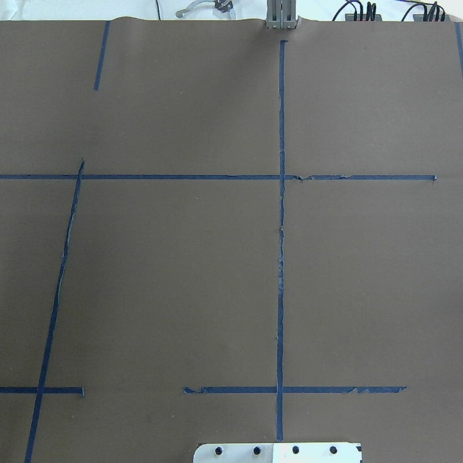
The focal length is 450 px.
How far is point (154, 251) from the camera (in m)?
0.842
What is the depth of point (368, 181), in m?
0.897
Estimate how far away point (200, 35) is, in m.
1.026
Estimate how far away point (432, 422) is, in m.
0.742
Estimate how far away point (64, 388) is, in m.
0.757
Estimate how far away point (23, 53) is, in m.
1.003
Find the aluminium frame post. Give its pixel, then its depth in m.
(281, 13), 0.986 m
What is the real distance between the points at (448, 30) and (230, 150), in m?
0.580
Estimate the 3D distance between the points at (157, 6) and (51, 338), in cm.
89.3
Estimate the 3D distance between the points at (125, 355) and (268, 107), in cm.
56.2
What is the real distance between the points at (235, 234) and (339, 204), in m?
0.211
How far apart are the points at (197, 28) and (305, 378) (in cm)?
79.9
